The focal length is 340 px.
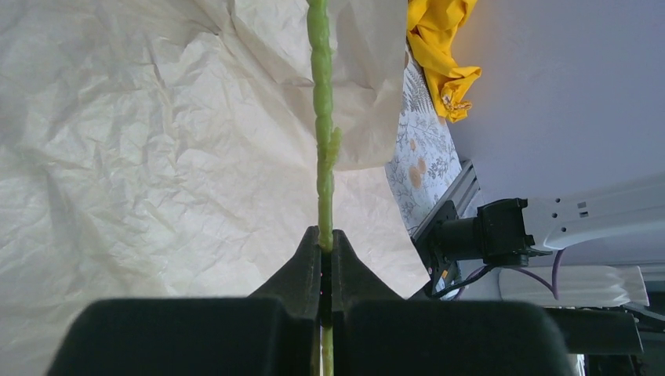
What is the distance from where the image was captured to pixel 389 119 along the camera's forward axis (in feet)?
0.98

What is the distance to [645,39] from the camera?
1.840 ft

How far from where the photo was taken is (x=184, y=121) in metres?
0.23

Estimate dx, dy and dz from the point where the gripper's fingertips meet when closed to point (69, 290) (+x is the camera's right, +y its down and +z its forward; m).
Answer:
(-0.131, 0.031, 0.019)

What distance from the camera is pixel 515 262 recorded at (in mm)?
433

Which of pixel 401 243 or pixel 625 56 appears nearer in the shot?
pixel 401 243

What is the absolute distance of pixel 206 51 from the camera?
242 mm

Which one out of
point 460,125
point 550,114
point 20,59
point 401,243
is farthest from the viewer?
point 460,125

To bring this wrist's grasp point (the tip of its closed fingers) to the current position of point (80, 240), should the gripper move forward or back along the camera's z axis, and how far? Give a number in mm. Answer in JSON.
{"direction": "forward", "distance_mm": 27}

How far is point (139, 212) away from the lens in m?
0.20

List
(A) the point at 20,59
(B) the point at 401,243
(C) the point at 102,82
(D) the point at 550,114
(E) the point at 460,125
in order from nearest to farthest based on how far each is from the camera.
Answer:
(A) the point at 20,59 < (C) the point at 102,82 < (B) the point at 401,243 < (D) the point at 550,114 < (E) the point at 460,125

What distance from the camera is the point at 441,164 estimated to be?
0.62 meters

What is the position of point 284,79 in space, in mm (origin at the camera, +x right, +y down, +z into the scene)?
(-42, -93, 279)

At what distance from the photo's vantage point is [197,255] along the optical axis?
22.7 centimetres

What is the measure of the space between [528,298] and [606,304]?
0.422 ft

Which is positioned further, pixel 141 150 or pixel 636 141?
pixel 636 141

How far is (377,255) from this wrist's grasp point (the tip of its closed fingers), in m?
0.23

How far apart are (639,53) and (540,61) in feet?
0.47

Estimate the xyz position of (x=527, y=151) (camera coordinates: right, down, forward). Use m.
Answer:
(0.411, -0.085, 0.711)

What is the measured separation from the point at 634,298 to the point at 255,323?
827mm

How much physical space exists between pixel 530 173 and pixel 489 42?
28.8cm

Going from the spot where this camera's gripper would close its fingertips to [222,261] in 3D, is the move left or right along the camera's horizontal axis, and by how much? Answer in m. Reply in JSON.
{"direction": "left", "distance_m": 0.078}

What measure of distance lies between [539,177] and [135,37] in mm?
764

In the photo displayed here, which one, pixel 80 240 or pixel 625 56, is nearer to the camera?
pixel 80 240

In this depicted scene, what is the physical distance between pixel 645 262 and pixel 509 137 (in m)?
0.36

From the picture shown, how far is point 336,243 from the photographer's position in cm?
12.0

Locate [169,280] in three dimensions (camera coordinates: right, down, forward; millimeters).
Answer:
(-103, 55, 209)
